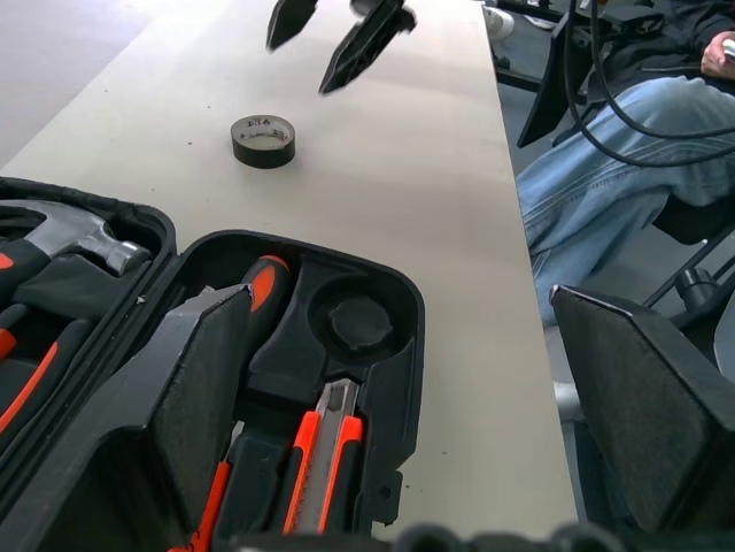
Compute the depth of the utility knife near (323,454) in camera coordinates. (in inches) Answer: 7.8 in.
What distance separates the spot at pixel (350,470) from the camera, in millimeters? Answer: 192 mm.
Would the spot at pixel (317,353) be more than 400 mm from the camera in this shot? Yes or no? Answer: No.
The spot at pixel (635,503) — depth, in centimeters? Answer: 7.4 cm.
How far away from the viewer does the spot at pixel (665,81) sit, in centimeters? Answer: 76.9 cm.
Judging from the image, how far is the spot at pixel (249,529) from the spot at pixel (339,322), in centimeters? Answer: 10.7 cm.
